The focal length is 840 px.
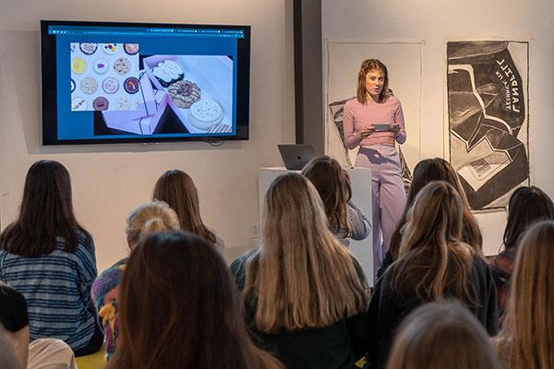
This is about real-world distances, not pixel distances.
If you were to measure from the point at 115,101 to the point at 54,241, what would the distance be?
2828mm

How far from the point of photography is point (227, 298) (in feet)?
5.03

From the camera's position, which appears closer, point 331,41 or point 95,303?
point 95,303

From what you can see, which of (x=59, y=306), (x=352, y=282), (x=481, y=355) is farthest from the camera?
(x=59, y=306)

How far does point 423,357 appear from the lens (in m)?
1.21

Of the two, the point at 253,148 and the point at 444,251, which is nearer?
the point at 444,251

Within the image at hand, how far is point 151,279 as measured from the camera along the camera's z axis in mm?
1507

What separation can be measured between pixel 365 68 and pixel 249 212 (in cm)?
157

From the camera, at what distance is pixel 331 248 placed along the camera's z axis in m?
2.79

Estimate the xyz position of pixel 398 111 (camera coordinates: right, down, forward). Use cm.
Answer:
(98, -59, 674)

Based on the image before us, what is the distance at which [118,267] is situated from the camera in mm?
3184

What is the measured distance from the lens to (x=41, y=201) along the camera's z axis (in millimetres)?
3969

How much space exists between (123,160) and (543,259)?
5.16 metres

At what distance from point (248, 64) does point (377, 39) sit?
115cm

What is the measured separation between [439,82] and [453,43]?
1.24ft

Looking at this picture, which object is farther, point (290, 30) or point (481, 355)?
point (290, 30)

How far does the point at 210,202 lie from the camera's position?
277 inches

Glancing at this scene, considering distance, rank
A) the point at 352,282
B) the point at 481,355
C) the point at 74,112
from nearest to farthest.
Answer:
1. the point at 481,355
2. the point at 352,282
3. the point at 74,112

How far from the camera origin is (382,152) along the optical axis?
665 centimetres

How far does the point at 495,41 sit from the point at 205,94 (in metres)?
2.79

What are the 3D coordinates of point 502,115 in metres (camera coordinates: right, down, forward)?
(2.09, -0.64, 7.74)

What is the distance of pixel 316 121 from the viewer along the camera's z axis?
7.12 metres

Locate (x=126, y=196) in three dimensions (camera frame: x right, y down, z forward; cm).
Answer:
(-122, 9, 676)
